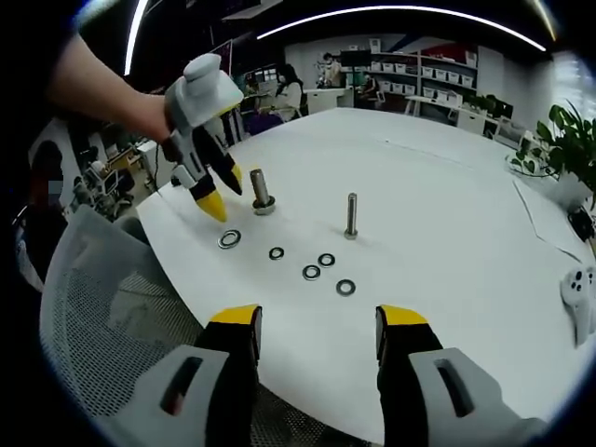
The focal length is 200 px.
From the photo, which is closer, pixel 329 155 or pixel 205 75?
pixel 205 75

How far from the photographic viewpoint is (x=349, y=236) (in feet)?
0.788

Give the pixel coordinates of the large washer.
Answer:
(230, 239)

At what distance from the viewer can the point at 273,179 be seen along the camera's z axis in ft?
1.255

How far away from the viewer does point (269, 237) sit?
25.5cm

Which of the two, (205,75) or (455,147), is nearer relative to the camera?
(205,75)

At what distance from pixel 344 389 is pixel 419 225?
0.221 metres

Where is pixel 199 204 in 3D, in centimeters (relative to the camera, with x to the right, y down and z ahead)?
(-14.1, -2.2, 22.1)

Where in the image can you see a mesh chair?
(102, 307)

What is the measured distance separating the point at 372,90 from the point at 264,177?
4670 millimetres

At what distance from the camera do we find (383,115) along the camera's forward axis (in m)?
0.822

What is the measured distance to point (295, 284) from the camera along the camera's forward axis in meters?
0.198

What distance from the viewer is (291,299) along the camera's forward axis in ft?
0.606

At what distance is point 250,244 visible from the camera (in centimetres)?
25.0

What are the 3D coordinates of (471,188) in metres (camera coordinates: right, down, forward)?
(0.332, -0.069, 0.301)

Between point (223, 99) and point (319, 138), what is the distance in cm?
44.1

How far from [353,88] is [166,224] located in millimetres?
4237

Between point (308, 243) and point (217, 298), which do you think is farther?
point (308, 243)

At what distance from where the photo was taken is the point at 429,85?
10.407 feet

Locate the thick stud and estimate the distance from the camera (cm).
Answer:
(261, 194), 27.9 cm
